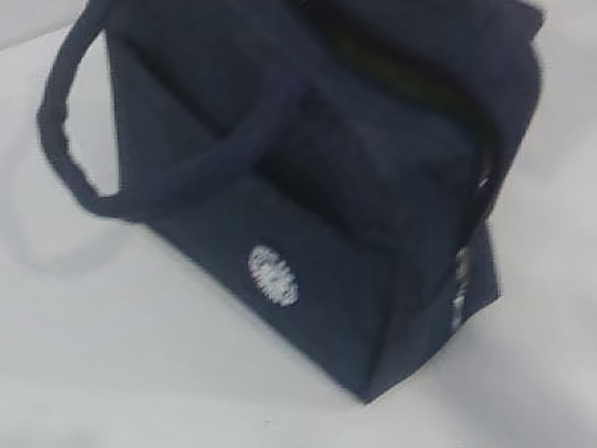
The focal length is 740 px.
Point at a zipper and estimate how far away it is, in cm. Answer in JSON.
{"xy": [423, 81], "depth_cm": 28.7}
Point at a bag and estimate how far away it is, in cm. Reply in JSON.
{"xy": [322, 127], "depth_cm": 27.2}
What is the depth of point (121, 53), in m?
0.352
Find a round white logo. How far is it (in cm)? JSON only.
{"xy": [272, 274], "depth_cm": 36.0}
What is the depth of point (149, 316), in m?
0.423
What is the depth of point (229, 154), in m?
0.261
